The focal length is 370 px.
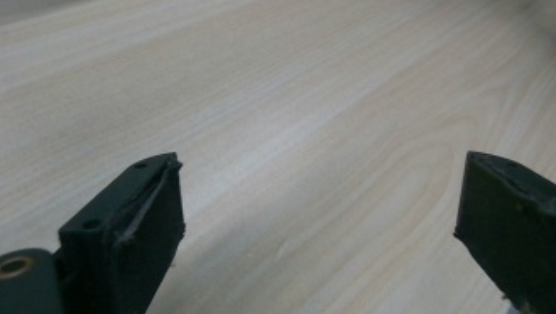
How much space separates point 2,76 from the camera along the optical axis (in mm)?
143

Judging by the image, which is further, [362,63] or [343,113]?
[362,63]

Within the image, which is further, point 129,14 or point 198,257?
point 129,14

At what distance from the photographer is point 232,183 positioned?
5.73 inches

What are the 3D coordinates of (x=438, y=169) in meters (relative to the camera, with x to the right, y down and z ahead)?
(0.079, 0.006, 0.177)

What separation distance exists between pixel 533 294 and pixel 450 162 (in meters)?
0.12

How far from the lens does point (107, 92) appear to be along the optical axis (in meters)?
0.15

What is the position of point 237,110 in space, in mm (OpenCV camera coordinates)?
(-18, -21, 164)

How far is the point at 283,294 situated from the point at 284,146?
0.06 meters

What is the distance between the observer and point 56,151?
0.13 metres

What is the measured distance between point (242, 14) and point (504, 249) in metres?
0.17

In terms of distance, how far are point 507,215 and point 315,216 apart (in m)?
0.08

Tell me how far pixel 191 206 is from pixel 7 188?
5.9cm

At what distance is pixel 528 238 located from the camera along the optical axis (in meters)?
0.07

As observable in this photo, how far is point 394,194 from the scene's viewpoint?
163 millimetres

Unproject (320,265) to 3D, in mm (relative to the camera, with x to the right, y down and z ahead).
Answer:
(16, 41, 138)

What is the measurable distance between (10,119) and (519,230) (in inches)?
6.35

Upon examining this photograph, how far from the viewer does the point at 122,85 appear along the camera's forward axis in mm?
155

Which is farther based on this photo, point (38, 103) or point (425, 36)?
point (425, 36)

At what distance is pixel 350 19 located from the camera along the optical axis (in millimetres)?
220

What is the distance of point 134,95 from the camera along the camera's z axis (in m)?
0.15

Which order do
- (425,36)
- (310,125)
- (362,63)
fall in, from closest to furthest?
(310,125), (362,63), (425,36)

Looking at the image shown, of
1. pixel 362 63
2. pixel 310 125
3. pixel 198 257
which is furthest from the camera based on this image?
pixel 362 63
